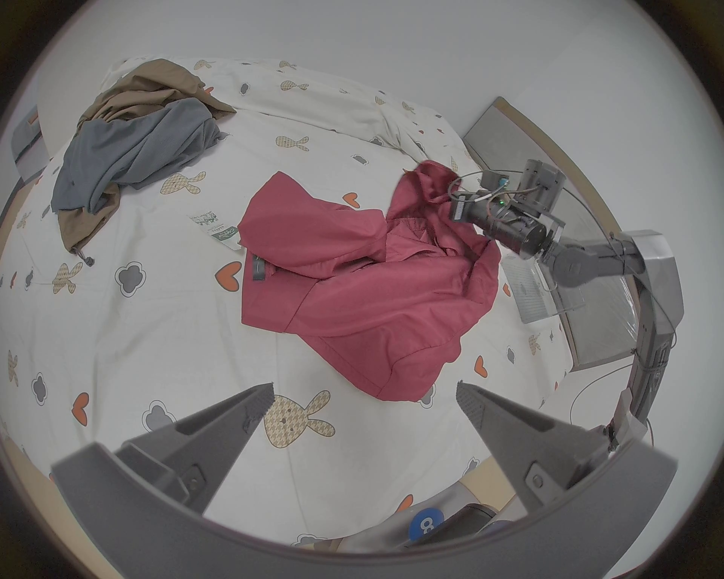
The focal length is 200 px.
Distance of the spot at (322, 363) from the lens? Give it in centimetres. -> The depth is 22.8 centimetres.
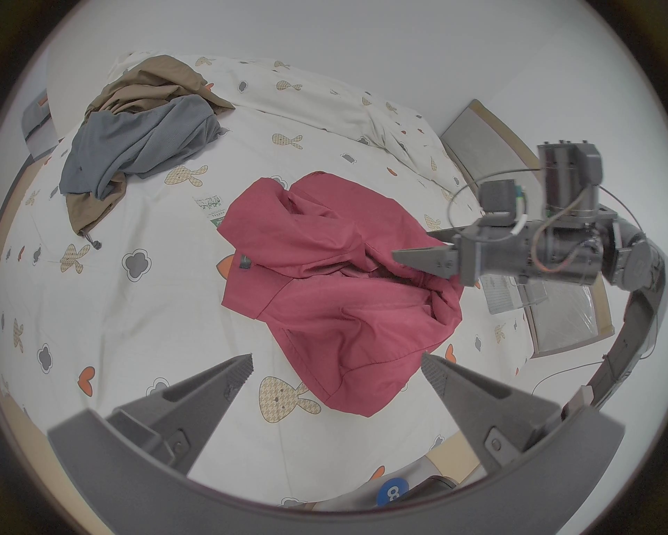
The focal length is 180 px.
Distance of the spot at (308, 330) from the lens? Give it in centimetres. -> The depth is 22.1 centimetres.
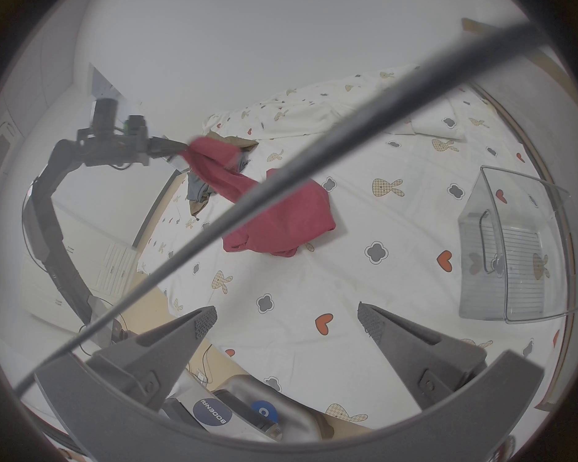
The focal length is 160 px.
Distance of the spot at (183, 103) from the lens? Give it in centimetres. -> The depth is 114.8 centimetres.
